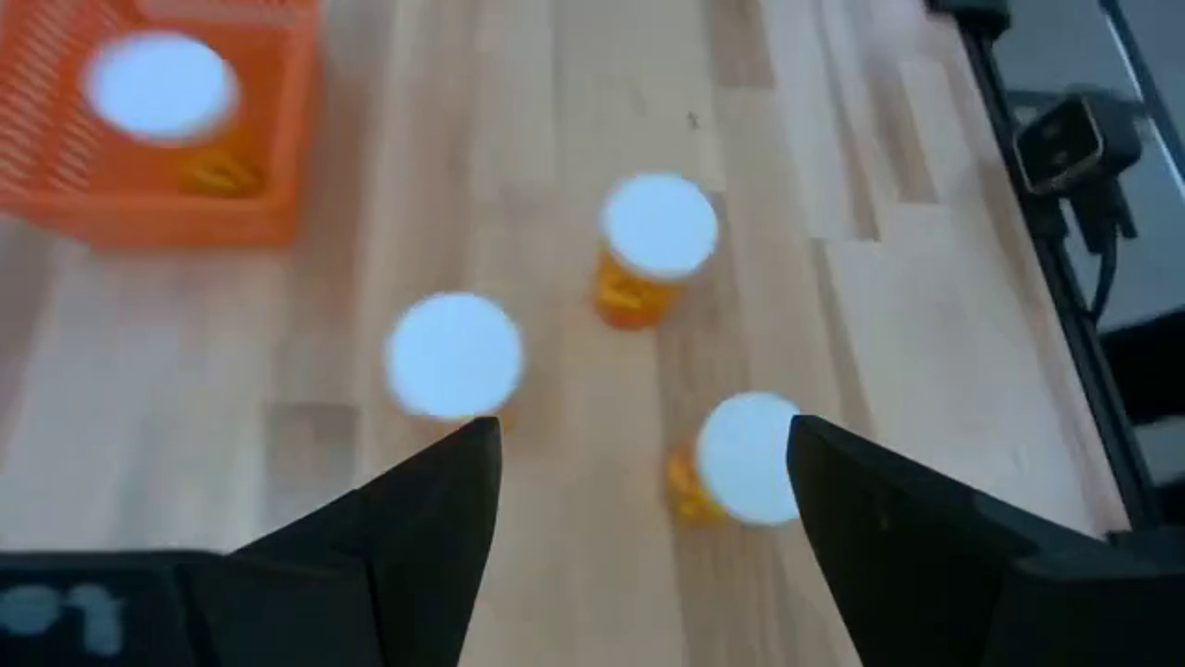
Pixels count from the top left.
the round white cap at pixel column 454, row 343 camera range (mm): 202
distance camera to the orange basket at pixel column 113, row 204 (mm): 214
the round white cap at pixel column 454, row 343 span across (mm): 45
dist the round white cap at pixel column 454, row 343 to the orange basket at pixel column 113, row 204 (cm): 14
